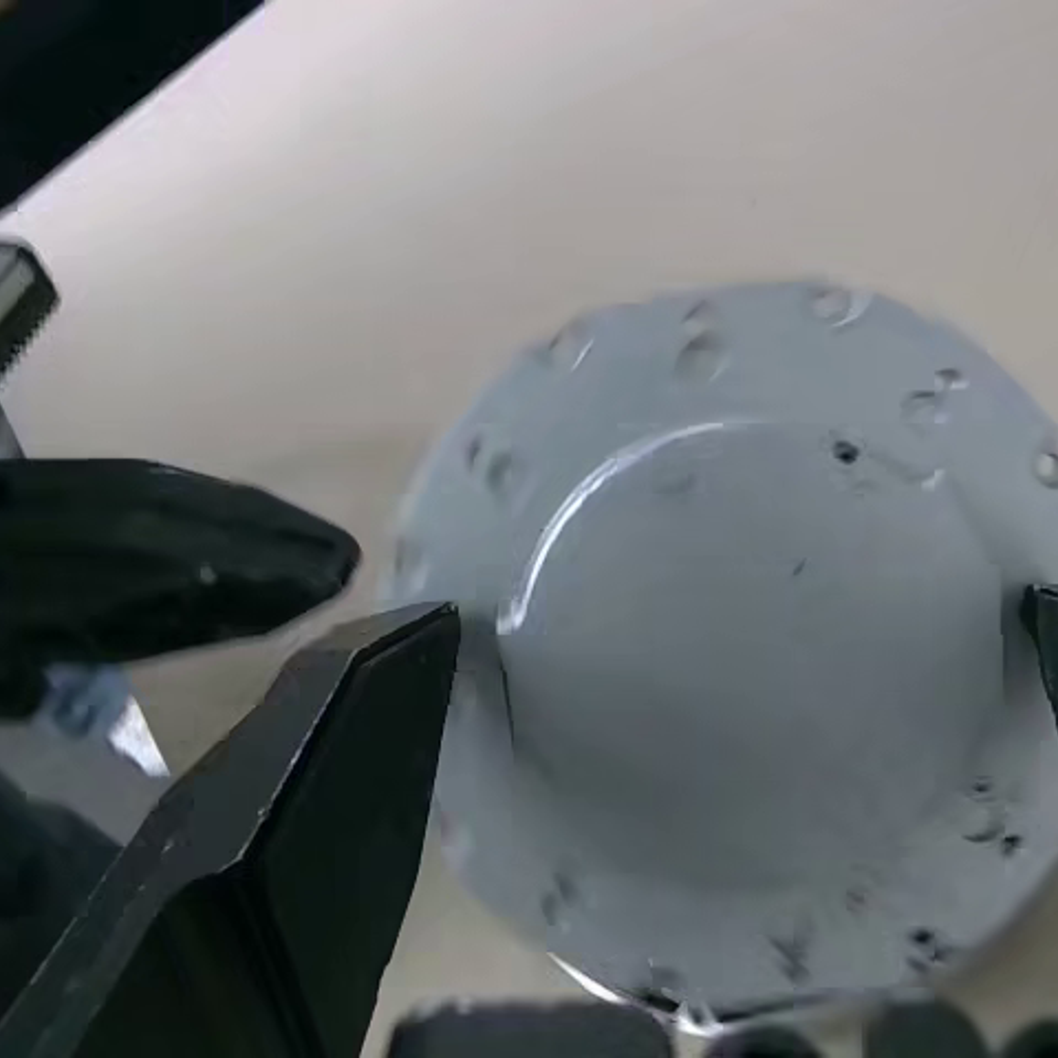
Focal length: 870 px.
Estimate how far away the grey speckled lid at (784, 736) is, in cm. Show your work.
True size ≈ 7.9 cm
Edges: (688, 291), (842, 1000)
Size in pixels = √((842 − 688)² + (1000 − 291)²) = 726 px
Distance = focal length × true size ÷ size in pixels = 870 × 7.9 ÷ 726 = 9.5 cm
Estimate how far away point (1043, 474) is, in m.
0.10
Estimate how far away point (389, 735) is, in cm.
7.9
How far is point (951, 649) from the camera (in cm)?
9.8
